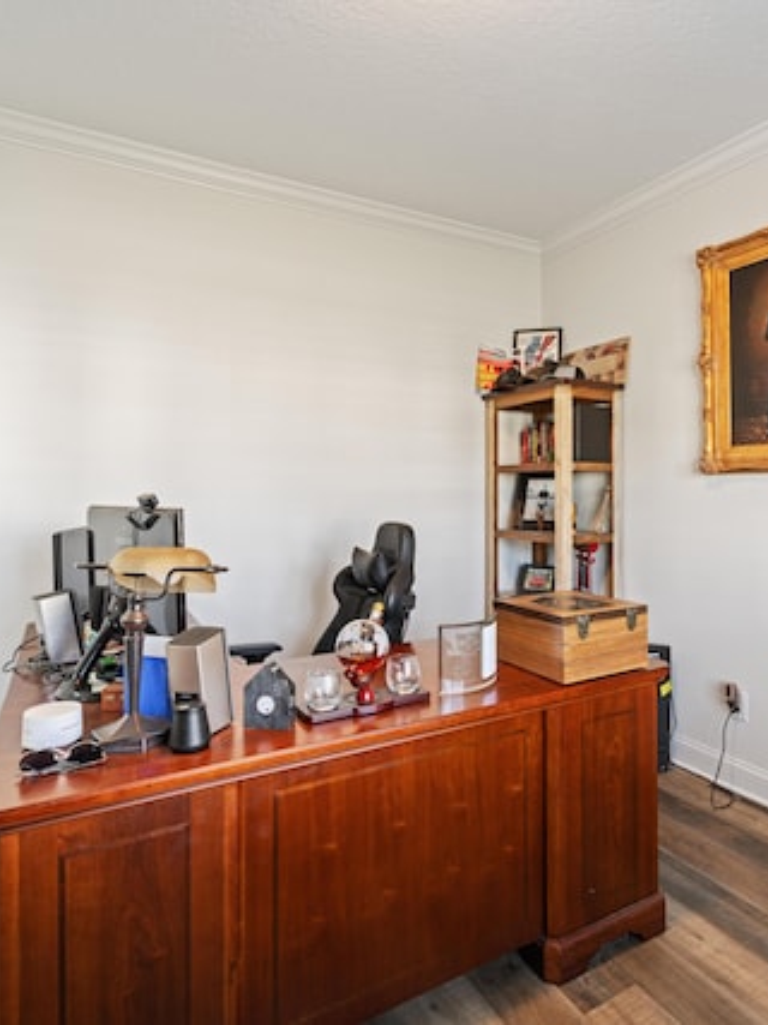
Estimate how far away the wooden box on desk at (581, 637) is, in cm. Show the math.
Opposite edges: (497, 643), (648, 631)
Physical size ~ 39.1 cm
Apparent size = sqrt((648 - 497)**2 + (643 - 631)**2) = 151 px
Focal length ~ 660 px
Distance = focal length * physical size / apparent size = 660 * 39.1 / 151 = 170.9 cm
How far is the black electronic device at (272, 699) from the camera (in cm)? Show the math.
Opposite edges: (269, 661), (269, 729)
Physical size ~ 14.0 cm
Apparent size = 729 - 661 = 68 px
Distance = focal length * physical size / apparent size = 660 * 14.0 / 68 = 135.9 cm
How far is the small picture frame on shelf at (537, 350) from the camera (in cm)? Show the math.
Opposite edges: (512, 350), (563, 350)
Physical size ~ 27.8 cm
Apparent size = 563 - 512 = 51 px
Distance = focal length * physical size / apparent size = 660 * 27.8 / 51 = 359.8 cm
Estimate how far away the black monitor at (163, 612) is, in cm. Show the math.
Opposite edges: (157, 503), (157, 633)
Physical size ~ 35.2 cm
Apparent size = 633 - 503 = 130 px
Distance = focal length * physical size / apparent size = 660 * 35.2 / 130 = 178.7 cm
